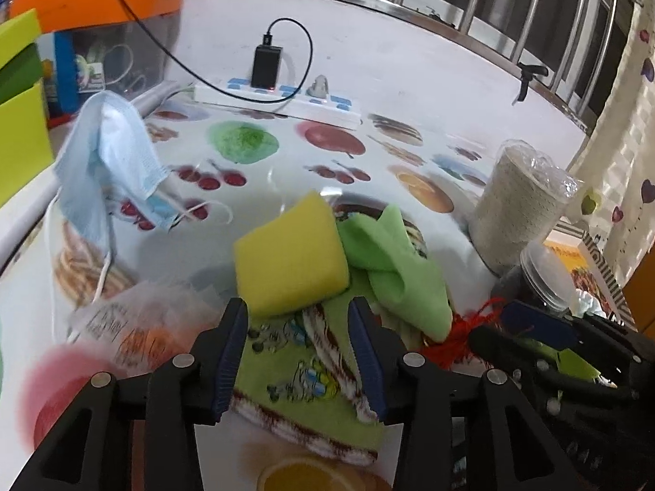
Viewed in portrait after an anticlockwise quarter-turn, does the blue face mask lie toward the top or bottom?
Answer: bottom
If I tell a helper to swap the yellow sponge with the blue face mask, in which direction would they carry the blue face mask across the image, right or left?
Answer: right
